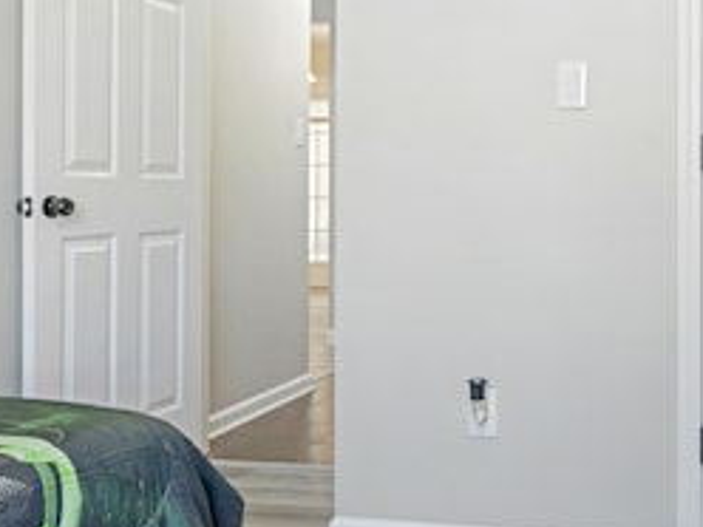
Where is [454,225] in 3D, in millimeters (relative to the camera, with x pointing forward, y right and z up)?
(2528, 284, 103)

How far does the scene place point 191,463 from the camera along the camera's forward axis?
5.64ft

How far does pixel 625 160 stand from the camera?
2318 mm

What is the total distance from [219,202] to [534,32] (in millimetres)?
2081

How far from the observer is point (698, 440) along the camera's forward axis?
229 cm

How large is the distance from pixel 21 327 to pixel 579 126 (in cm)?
176

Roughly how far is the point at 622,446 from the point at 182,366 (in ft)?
5.69

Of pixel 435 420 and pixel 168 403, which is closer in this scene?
pixel 435 420

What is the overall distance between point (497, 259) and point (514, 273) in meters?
0.06

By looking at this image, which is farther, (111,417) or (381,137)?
(381,137)

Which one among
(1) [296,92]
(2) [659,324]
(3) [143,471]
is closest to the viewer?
(3) [143,471]

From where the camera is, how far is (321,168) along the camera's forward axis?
1035cm

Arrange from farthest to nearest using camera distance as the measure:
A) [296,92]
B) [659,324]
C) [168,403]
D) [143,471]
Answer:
[296,92]
[168,403]
[659,324]
[143,471]

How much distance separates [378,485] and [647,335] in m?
0.84

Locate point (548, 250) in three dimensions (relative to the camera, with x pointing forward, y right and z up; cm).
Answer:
(242, 52, 3)

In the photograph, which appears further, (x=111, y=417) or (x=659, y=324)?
(x=659, y=324)

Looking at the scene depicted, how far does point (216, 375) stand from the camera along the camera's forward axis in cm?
420

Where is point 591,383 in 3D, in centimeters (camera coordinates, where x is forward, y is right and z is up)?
(240, 62, -31)

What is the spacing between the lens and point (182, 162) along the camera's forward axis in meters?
3.53

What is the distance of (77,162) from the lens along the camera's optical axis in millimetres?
3107

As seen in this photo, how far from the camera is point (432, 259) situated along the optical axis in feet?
8.40

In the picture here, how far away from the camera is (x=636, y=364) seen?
92.3 inches

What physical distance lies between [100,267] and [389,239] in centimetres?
105
